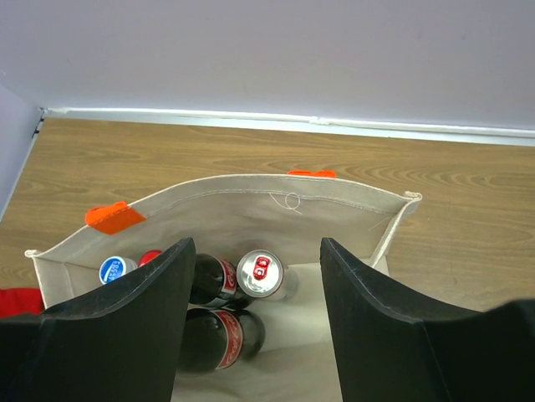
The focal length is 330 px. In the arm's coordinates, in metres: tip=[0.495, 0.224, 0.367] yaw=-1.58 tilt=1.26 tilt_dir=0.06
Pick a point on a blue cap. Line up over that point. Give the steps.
Blue cap: pixel (114, 270)
Where the gripper would land: (317, 305)
Offset right in the image ≈ -0.174 m
Offset up in the image ≈ 0.021 m
Image right, in the arm's axes = (cos(yaw), sin(yaw)) = (cos(-1.58), sin(-1.58)) = (-0.009, -1.000)
Image up, in the arm's axes = (-sin(yaw), cos(yaw)) = (1.000, -0.009)
Move = offset right * image right + offset up * image up = -0.174 * (-0.009, -1.000) + 0.021 * (1.000, -0.009) = (0.023, 0.174) m
New position = tip + move = (0.495, 0.224) + (0.023, 0.174) = (0.518, 0.398) m
Length of the move = sqrt(0.023^2 + 0.174^2) = 0.176 m
Lined up before moving (within 0.02 m)? 0.176 >= 0.02, so no
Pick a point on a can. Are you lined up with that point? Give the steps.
Can: pixel (261, 272)
Where the gripper would land: (317, 305)
Offset right in the image ≈ -0.049 m
Offset up in the image ≈ 0.027 m
Image right, in the arm's axes = (cos(yaw), sin(yaw)) = (cos(-1.58), sin(-1.58)) = (-0.009, -1.000)
Image up, in the arm's axes = (-sin(yaw), cos(yaw)) = (1.000, -0.009)
Move = offset right * image right + offset up * image up = -0.049 * (-0.009, -1.000) + 0.027 * (1.000, -0.009) = (0.027, 0.049) m
New position = tip + move = (0.495, 0.224) + (0.027, 0.049) = (0.522, 0.273) m
Length of the move = sqrt(0.027^2 + 0.049^2) = 0.056 m
Lined up (within 0.02 m)? 0.056 >= 0.02, so no
